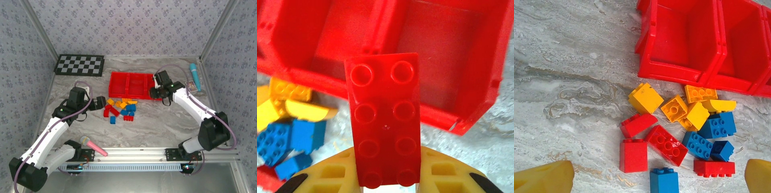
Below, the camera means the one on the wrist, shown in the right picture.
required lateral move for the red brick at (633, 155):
Left.
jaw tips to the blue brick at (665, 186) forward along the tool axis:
9.6 cm.
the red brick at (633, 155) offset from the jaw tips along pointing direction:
10.8 cm.
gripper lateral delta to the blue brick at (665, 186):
Right: 1.0 cm.
